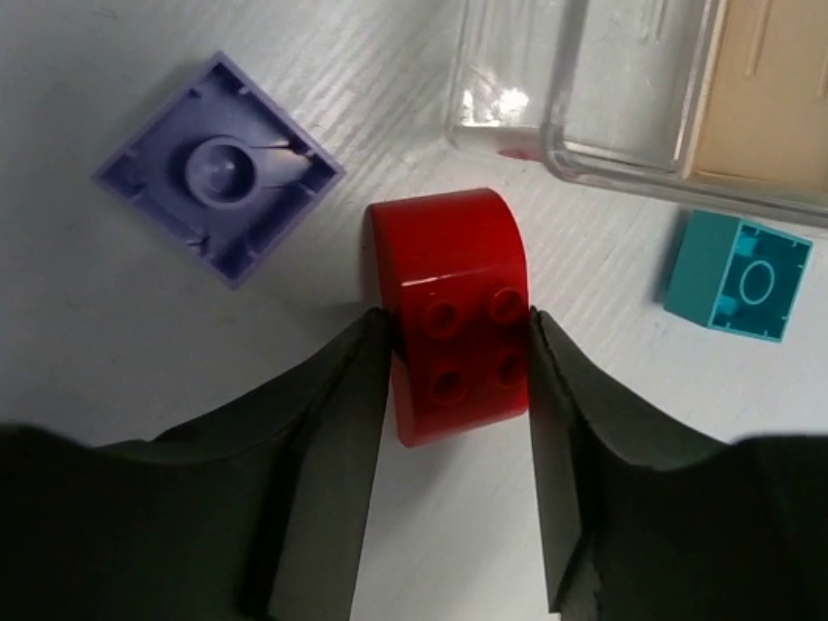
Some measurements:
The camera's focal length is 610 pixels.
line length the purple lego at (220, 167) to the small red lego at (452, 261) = 5.2 cm.
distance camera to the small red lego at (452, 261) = 13.8 cm.
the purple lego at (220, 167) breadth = 3.0 cm.
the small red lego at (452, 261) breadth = 3.1 cm.
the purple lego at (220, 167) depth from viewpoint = 11.3 cm.
